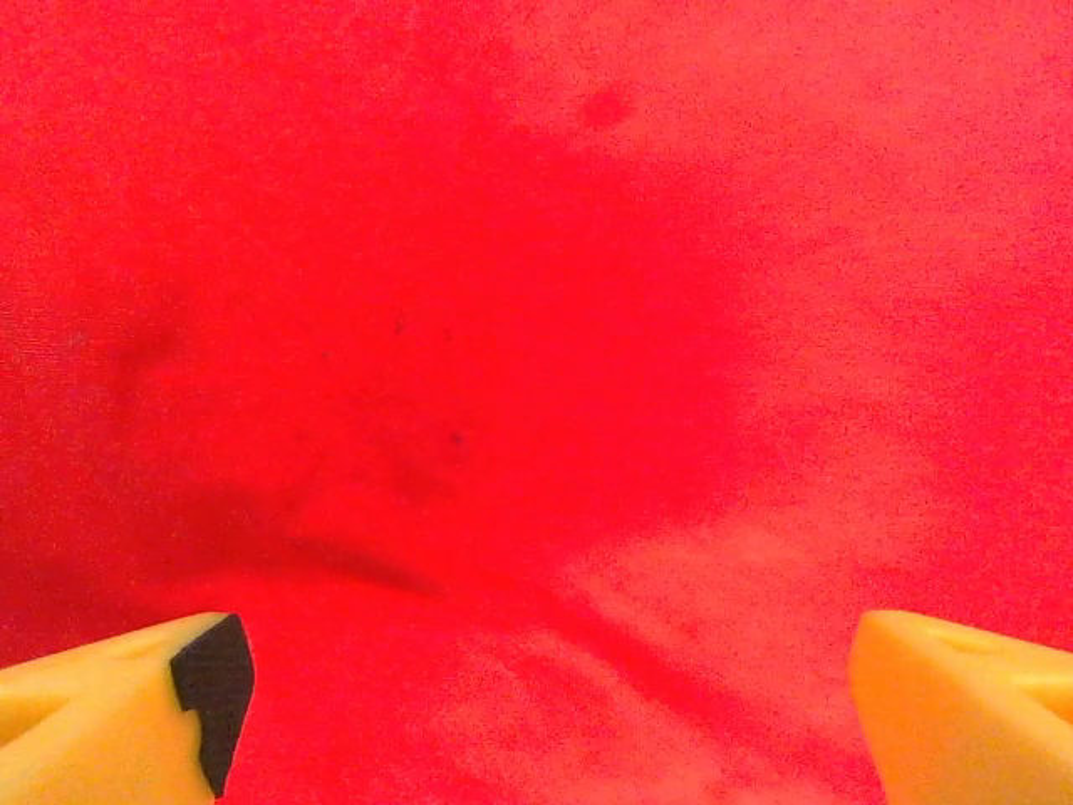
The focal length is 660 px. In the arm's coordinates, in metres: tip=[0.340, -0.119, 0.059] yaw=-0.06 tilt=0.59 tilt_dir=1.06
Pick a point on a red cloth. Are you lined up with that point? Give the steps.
Red cloth: at (554, 356)
Spot straight below the gripper: (486, 583)
Gap right in the picture ≈ 0.016 m
Gap up in the picture ≈ 0.049 m
Picture right, in the arm's axes = (cos(yaw), sin(yaw)) = (cos(-0.06), sin(-0.06)) = (0.998, -0.060)
Picture up, in the arm's axes = (-sin(yaw), cos(yaw)) = (0.060, 0.998)
Move = gap right × picture right + gap up × picture up = 0.016 × (0.998, -0.060) + 0.049 × (0.060, 0.998) = (0.019, 0.048) m
New position = tip + move = (0.340, -0.119) + (0.019, 0.048) = (0.359, -0.071) m
Length of the move = √(0.019² + 0.048²) = 0.052 m
Lined up (within 0.02 m)? 0.052 ≥ 0.02, so no
